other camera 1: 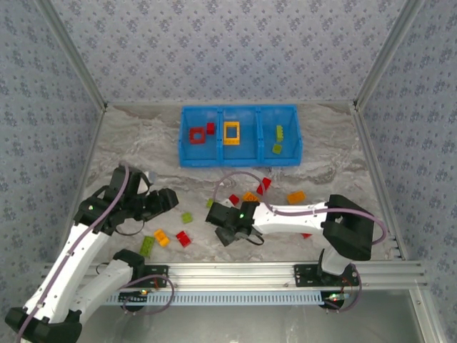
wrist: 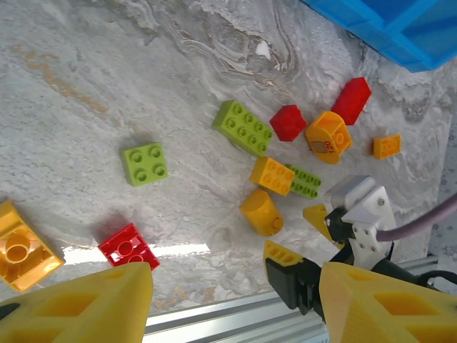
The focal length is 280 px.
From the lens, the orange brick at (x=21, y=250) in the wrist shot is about 7.6 in away.
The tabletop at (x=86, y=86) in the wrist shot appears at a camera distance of 8.7 in.
